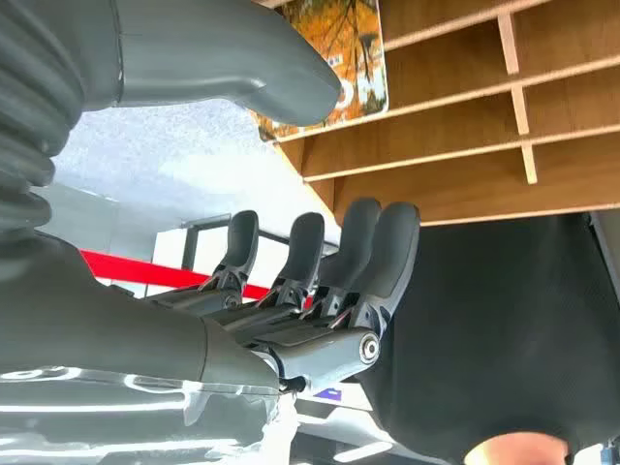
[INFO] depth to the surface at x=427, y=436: 48.4 cm.
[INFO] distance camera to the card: 14.8 cm.
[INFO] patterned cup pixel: Not in the image.
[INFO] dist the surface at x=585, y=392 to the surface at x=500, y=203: 37.3 cm.
